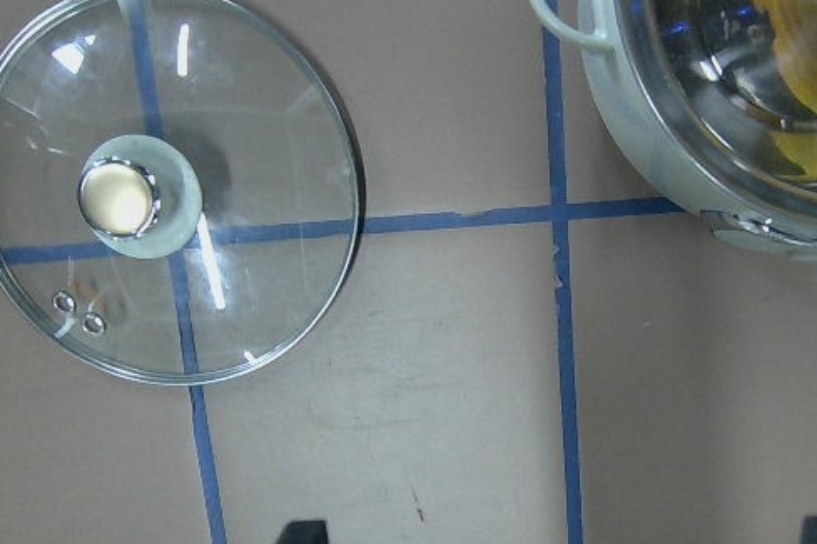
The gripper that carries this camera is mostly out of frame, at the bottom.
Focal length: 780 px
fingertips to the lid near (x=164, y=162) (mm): left 206, up 84, forward 289
